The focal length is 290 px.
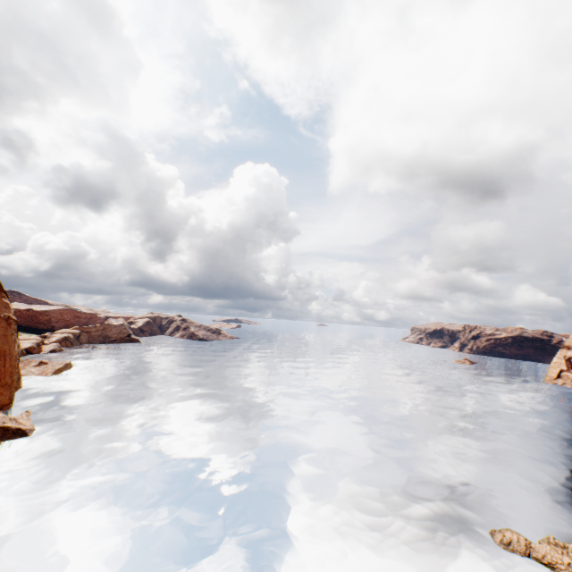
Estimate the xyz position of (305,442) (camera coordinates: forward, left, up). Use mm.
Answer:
(35250, -2368, -19332)

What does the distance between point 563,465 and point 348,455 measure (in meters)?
25.8

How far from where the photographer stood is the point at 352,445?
35.4 metres

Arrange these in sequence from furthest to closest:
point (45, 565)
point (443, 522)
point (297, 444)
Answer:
point (297, 444) → point (443, 522) → point (45, 565)

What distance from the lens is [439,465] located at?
3192 centimetres

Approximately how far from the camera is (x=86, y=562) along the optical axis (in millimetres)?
17406

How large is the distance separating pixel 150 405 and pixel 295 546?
33238mm

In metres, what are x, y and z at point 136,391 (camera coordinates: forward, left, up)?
(50.84, 26.61, -18.83)

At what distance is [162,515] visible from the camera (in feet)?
71.1

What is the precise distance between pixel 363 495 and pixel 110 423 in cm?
3200

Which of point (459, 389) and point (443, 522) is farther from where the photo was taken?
point (459, 389)

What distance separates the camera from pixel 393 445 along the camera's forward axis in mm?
36156

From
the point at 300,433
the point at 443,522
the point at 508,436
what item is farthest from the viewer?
the point at 508,436

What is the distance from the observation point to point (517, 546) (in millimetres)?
20438

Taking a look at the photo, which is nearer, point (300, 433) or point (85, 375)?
point (300, 433)

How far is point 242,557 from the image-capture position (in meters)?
18.5

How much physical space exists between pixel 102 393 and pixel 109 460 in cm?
2435

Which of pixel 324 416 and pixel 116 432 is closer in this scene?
pixel 116 432

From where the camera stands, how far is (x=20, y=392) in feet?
153

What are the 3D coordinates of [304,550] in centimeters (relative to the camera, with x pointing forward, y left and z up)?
(1936, -124, -1788)

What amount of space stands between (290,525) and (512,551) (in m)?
15.8

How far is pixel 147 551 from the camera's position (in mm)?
18422

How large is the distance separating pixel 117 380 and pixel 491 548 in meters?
61.1
